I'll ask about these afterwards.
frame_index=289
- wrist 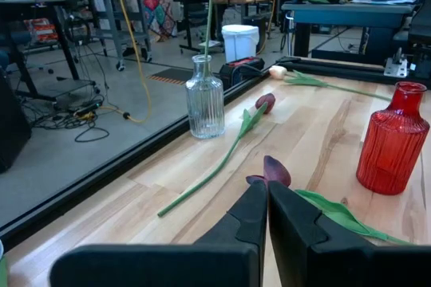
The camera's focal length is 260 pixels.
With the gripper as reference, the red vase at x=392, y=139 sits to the right.
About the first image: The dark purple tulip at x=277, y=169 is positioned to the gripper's right.
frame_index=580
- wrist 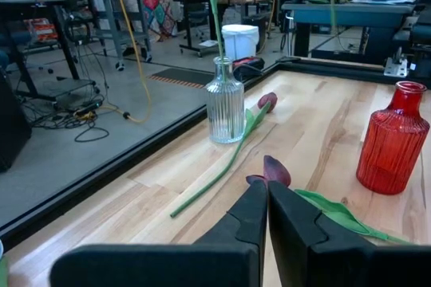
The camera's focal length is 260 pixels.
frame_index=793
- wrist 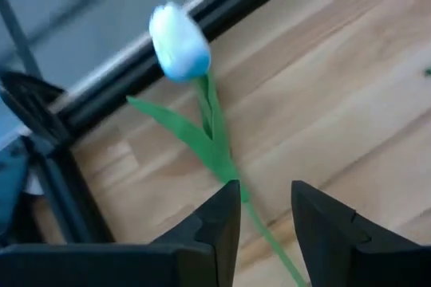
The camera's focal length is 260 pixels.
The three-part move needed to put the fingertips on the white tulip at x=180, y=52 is 1.9 in left, 2.2 in up and 2.8 in forward.
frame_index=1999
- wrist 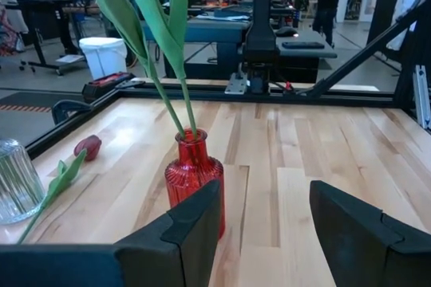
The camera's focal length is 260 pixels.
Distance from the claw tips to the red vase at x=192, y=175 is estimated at 6.0 in.
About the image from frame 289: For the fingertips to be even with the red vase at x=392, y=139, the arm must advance 6.7 in.
